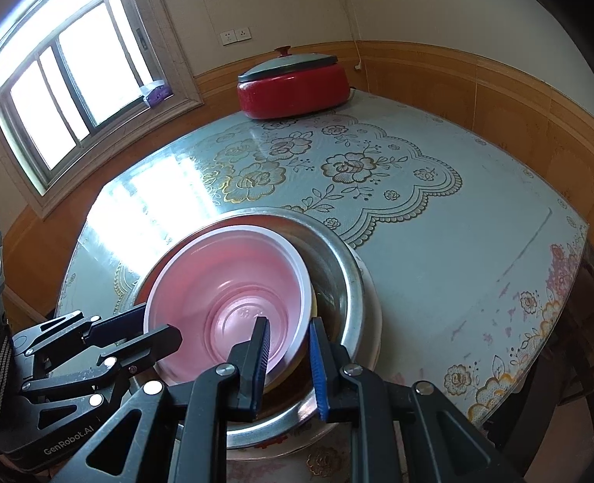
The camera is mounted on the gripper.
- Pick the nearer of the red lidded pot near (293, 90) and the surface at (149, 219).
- the surface at (149, 219)
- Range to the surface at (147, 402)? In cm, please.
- 5.1 cm
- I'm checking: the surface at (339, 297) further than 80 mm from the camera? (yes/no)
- yes
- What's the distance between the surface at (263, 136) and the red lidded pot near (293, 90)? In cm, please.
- 15.0 cm
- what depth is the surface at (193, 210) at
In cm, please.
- 36.4 cm
